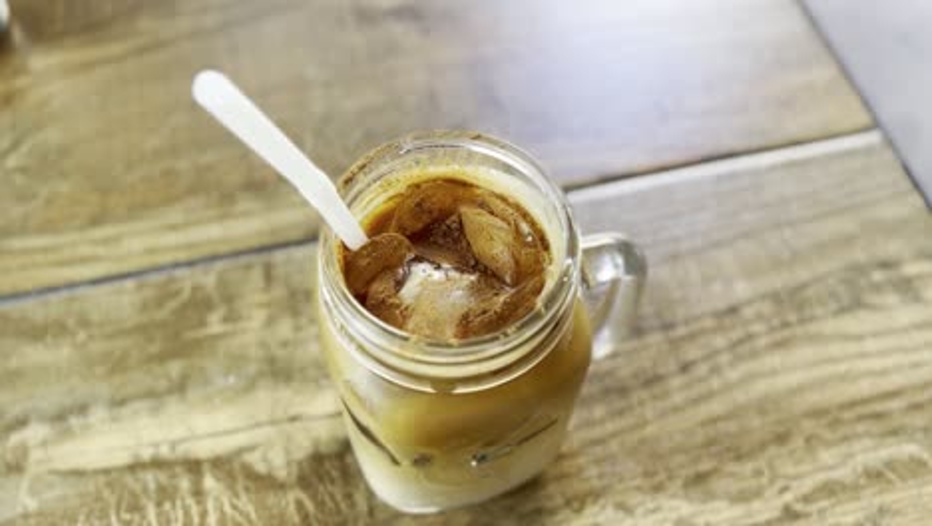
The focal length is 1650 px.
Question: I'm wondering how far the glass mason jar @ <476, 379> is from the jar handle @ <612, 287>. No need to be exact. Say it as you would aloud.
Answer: nine centimetres

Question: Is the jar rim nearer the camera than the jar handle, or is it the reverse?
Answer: the jar rim

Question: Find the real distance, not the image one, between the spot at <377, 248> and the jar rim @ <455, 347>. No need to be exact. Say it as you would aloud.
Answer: four centimetres

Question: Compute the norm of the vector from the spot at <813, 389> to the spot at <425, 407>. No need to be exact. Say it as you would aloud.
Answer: sixteen centimetres

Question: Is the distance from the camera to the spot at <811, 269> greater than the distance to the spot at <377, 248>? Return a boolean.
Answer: true

